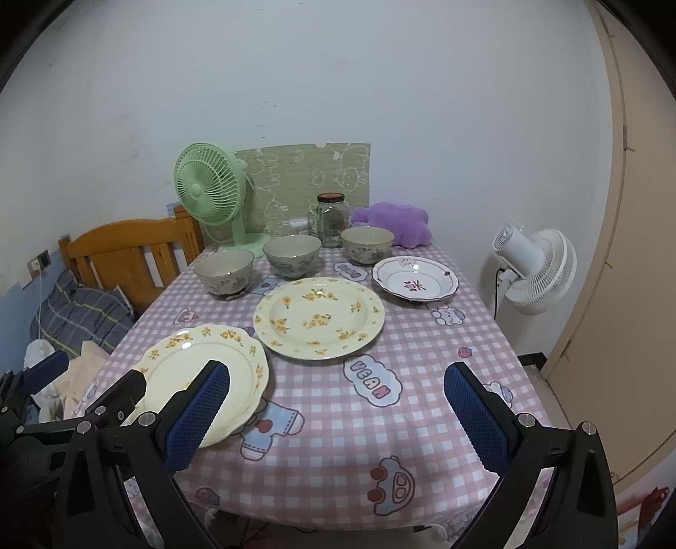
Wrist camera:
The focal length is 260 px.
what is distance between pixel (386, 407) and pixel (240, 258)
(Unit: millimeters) 412
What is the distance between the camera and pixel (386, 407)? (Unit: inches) 11.4
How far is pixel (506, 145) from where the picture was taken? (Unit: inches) 23.6
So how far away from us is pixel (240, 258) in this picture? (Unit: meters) 0.526
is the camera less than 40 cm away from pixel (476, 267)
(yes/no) No
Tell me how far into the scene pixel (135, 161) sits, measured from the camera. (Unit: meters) 0.628
